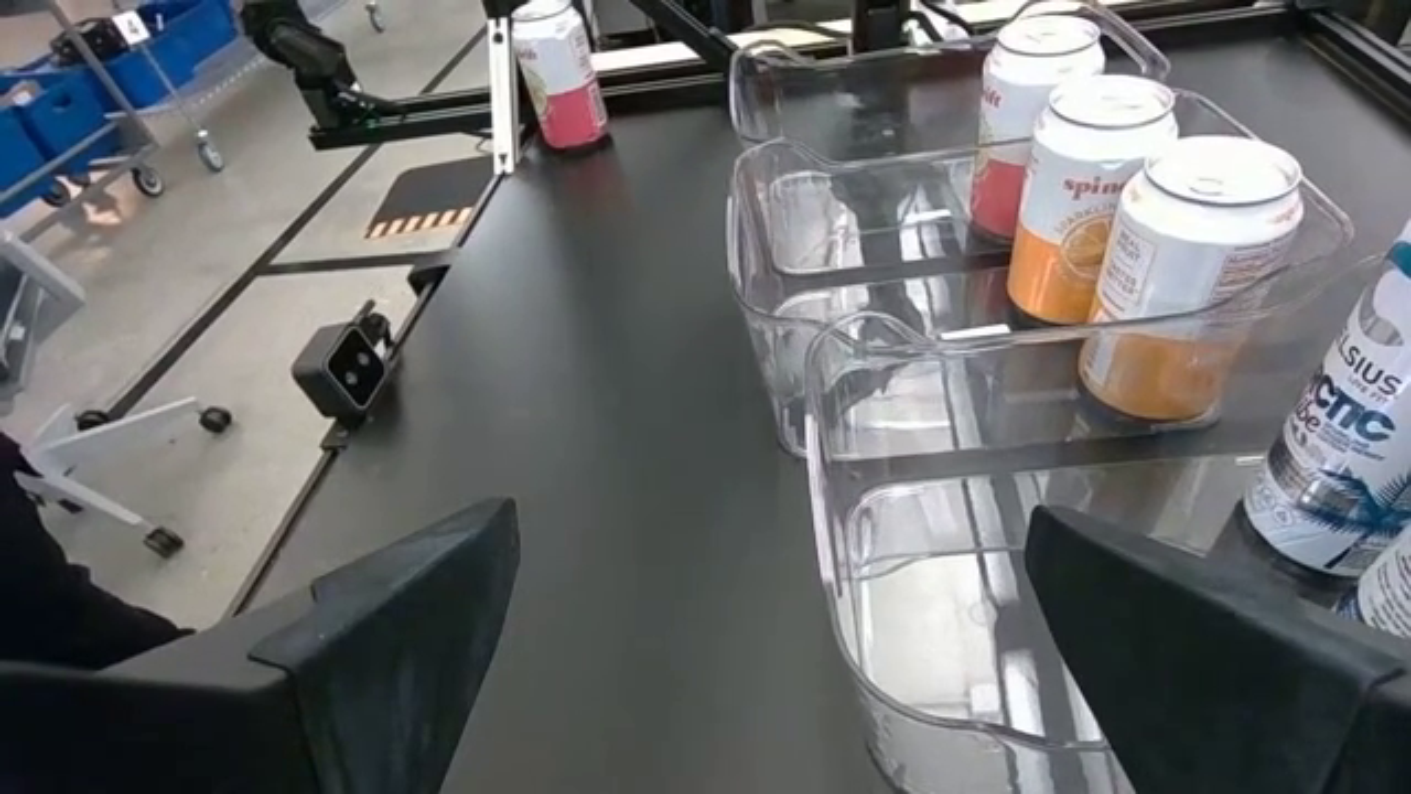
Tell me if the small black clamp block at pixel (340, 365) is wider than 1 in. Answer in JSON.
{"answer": true}

